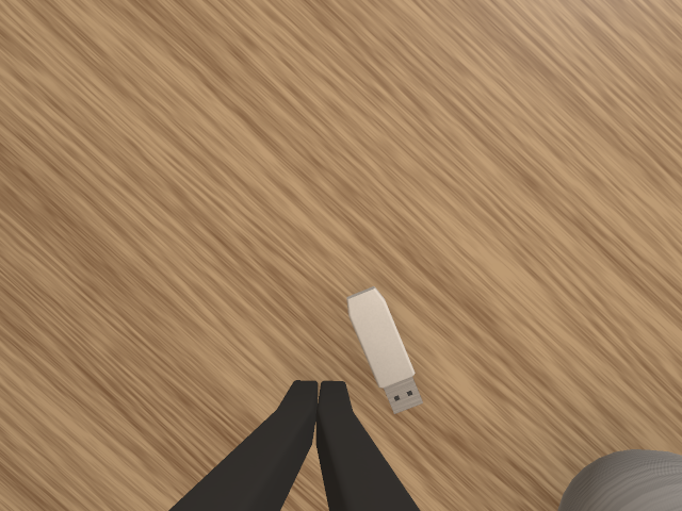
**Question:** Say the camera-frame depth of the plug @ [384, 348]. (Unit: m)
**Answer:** About 0.156 metres.

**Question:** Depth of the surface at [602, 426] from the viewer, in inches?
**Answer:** About 6.4 inches.

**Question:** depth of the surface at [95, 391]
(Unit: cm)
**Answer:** About 16.9 centimetres.

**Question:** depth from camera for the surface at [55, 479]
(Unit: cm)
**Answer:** About 17.3 centimetres.

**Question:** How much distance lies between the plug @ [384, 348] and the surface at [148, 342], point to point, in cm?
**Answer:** About 9.4 centimetres.

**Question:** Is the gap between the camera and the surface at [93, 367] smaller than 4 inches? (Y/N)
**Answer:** N.

